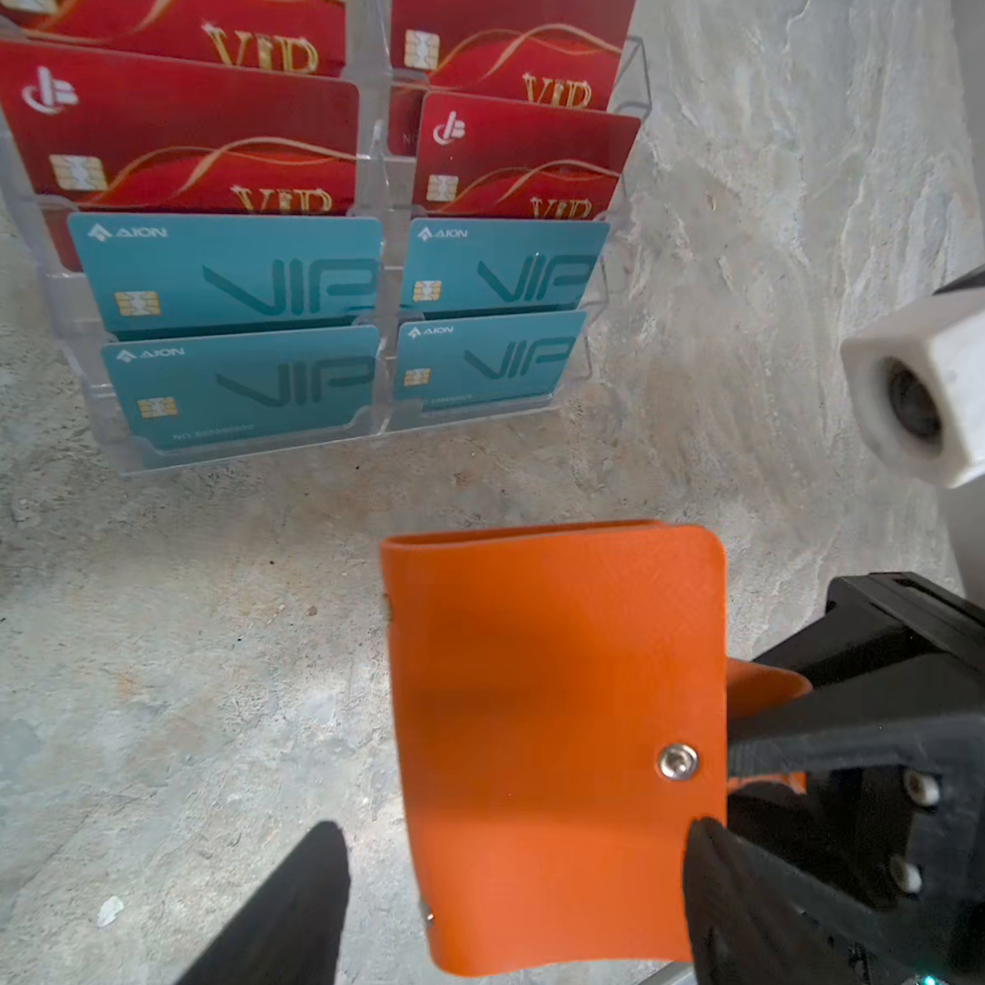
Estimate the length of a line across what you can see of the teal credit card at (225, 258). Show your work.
Physical span ≈ 3.6 cm
Opposite edges: (225, 215), (225, 330)
Span in pixels = 330 - 215 = 115 px
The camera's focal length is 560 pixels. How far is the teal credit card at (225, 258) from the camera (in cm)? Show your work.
Depth = focal length * physical span / span in pixels = 560 * 3.6 / 115 = 17.5 cm
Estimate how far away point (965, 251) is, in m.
0.49
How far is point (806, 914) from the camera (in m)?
0.13
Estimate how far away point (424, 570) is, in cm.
11.0
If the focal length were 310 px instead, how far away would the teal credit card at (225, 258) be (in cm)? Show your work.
Depth = focal length * physical span / span in pixels = 310 * 3.6 / 115 = 9.7 cm
